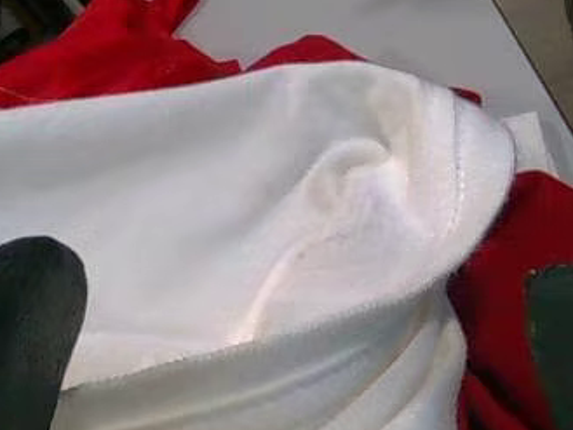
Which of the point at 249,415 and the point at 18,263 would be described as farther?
the point at 249,415

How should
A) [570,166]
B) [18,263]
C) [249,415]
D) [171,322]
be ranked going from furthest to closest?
[570,166] > [171,322] > [249,415] > [18,263]

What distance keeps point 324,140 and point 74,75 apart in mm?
172

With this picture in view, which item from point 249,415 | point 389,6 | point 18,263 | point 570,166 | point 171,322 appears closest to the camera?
point 18,263

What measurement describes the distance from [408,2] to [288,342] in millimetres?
314

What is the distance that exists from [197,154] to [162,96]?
17 mm

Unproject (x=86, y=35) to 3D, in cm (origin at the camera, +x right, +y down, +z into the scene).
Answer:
(-13.4, -11.9, 46.5)

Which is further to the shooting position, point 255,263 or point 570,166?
point 570,166

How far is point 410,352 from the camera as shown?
12.5 centimetres

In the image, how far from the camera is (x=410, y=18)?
0.38 meters

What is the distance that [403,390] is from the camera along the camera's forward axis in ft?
0.40

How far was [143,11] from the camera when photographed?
495 mm

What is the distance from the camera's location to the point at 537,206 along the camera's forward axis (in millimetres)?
192

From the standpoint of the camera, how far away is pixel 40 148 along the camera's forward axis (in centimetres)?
16.5

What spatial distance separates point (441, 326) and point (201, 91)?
82 millimetres

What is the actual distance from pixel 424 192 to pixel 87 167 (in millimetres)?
79

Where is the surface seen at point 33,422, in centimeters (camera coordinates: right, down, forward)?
(-2.8, 2.3, 7.7)

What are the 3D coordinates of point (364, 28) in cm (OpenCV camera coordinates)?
(4.3, -10.2, 39.5)

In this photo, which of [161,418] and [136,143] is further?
[136,143]

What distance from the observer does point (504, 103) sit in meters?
0.31

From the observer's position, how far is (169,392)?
109 mm

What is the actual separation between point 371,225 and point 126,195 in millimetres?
60

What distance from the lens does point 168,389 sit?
10.9cm
